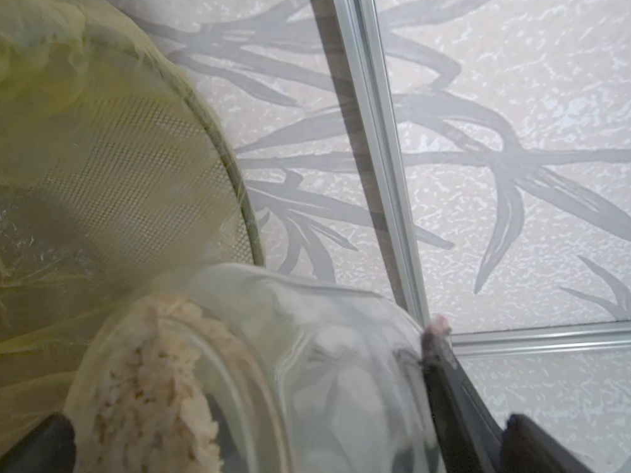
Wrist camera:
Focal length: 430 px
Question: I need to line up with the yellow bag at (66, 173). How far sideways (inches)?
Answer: left by 6.1 in

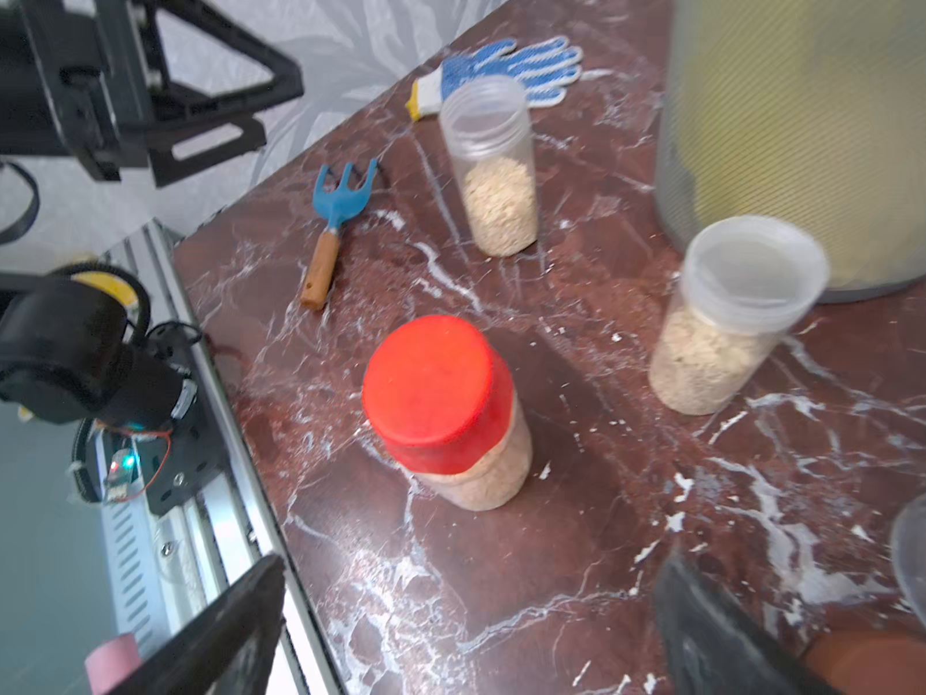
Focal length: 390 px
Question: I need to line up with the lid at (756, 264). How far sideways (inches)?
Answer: right by 5.2 in

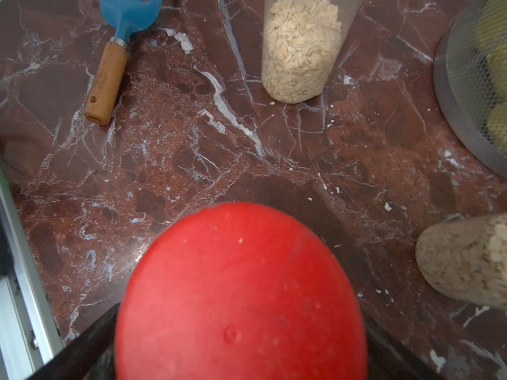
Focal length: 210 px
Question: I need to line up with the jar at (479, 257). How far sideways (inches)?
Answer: right by 5.6 in

